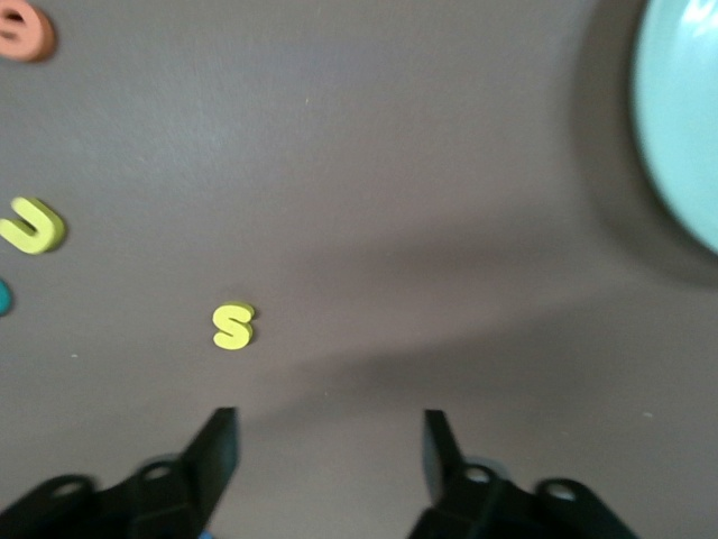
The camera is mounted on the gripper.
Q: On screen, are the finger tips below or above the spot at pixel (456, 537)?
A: above
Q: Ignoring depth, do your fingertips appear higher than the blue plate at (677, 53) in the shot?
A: no
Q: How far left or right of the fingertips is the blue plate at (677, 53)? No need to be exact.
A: right 16 cm
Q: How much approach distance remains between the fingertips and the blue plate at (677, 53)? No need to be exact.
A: 5 cm
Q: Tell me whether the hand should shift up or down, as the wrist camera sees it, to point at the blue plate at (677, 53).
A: up
